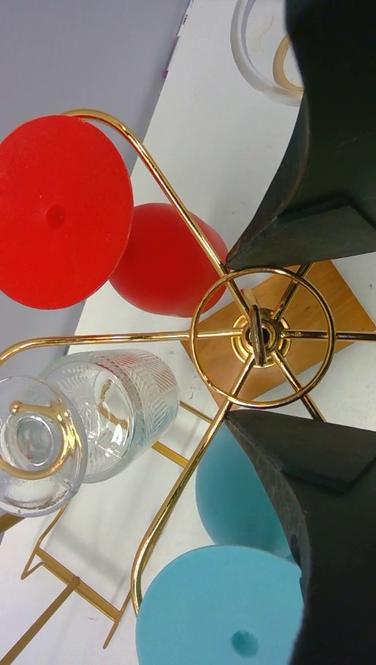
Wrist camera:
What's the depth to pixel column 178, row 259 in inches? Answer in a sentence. In camera coordinates, pixel column 178, row 259 has a depth of 8.3 in.
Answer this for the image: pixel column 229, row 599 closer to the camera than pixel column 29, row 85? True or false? True
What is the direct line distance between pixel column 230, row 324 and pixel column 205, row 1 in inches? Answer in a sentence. Between pixel column 230, row 324 and pixel column 205, row 1, the distance is 17.9 in.
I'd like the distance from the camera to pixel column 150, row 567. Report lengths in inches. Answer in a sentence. The camera is separated from pixel column 150, row 567 by 19.2 in.
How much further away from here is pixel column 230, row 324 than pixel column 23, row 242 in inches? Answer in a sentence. Taking pixel column 23, row 242 as the reference, pixel column 230, row 324 is farther away by 12.0 in.
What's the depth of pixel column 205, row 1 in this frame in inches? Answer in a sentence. The image puts pixel column 205, row 1 at a depth of 18.6 in.
